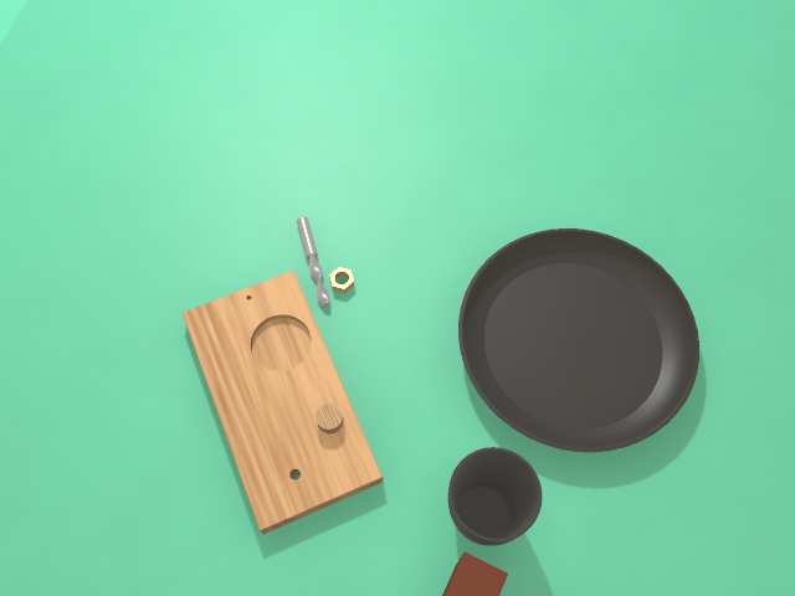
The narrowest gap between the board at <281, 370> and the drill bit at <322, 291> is 0.010 meters.
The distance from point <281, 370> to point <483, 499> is 0.193 meters.
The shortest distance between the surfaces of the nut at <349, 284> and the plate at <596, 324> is 0.097 meters.
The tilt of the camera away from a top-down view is 25 deg.
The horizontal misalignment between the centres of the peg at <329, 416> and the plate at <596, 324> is 0.216 meters.
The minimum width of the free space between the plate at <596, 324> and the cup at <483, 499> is 0.038 meters.
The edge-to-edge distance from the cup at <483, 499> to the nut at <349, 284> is 0.193 meters.
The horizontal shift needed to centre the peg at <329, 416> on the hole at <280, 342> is 0.080 meters.
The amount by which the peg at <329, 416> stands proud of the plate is 0.014 meters.
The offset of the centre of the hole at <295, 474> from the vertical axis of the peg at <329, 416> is 0.049 meters.
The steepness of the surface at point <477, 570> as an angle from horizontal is 0 deg.
